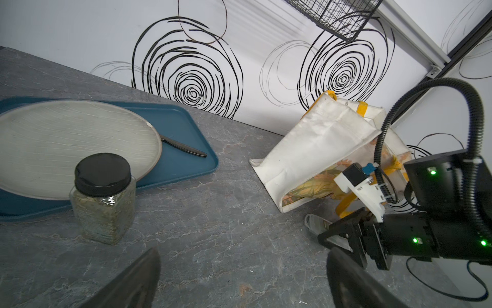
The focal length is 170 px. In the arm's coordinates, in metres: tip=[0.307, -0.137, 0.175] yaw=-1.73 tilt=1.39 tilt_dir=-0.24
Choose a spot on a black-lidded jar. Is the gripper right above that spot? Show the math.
Black-lidded jar: pixel (104, 196)
Spot straight below the gripper: below the image
Offset right in the image ≈ -0.105 m
Offset up in the image ≈ 0.058 m
Image right, in the arm's axes = (cos(yaw), sin(yaw)) = (cos(-1.73), sin(-1.73)) = (-0.159, -0.987)
Image up, in the arm's axes = (-sin(yaw), cos(yaw)) = (0.987, -0.159)
Move = offset right · image right + offset up · image up = -0.105 · (-0.159, -0.987) + 0.058 · (0.987, -0.159) = (0.074, 0.094) m
Target = tip + move = (0.307, -0.137) + (0.074, 0.094) = (0.381, -0.043) m
Length of the move = √(0.074² + 0.094²) = 0.120 m
Lined up (within 0.02 m)? 0.120 ≥ 0.02, so no
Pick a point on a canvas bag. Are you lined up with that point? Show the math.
Canvas bag: pixel (314, 149)
Spot straight below the gripper: below the image
Offset right in the image ≈ 0.165 m
Offset up in the image ≈ 0.224 m
Image right, in the arm's axes = (cos(yaw), sin(yaw)) = (cos(-1.73), sin(-1.73)) = (-0.159, -0.987)
Image up, in the arm's axes = (-sin(yaw), cos(yaw)) = (0.987, -0.159)
Move = offset right · image right + offset up · image up = 0.165 · (-0.159, -0.987) + 0.224 · (0.987, -0.159) = (0.195, -0.198) m
Target = tip + move = (0.307, -0.137) + (0.195, -0.198) = (0.502, -0.335) m
Length of the move = √(0.195² + (-0.198)²) = 0.278 m
Lined up (within 0.02 m)? 0.278 ≥ 0.02, so no
